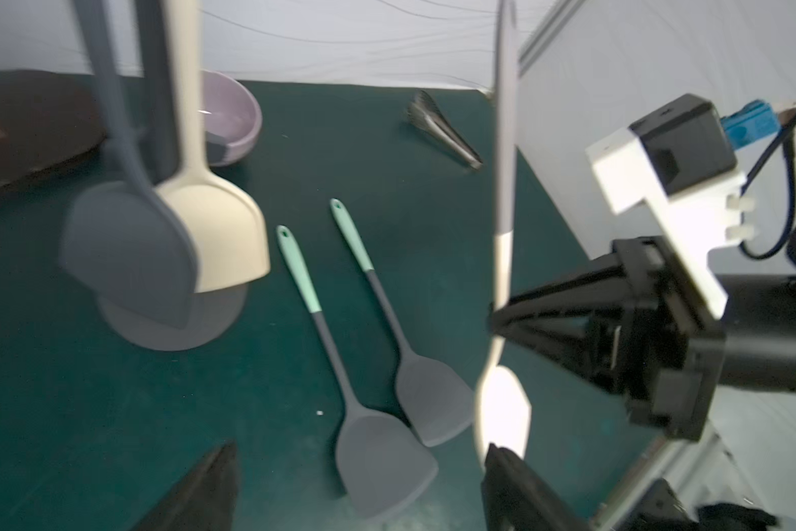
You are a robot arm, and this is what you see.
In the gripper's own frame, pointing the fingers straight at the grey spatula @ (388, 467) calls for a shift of 2.8 centimeters to the right and 22.6 centimeters down.
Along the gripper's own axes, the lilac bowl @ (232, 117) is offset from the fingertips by 16.1 centimeters to the left, 6.0 centimeters up and 40.8 centimeters forward.
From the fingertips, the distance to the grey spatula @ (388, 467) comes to 27.8 centimeters.
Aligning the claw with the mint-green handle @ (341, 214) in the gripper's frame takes 2.7 centimeters to the left and 5.5 centimeters down.
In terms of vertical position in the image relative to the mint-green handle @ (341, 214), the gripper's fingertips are further down.
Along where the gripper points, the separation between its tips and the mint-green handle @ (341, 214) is 39.5 centimeters.
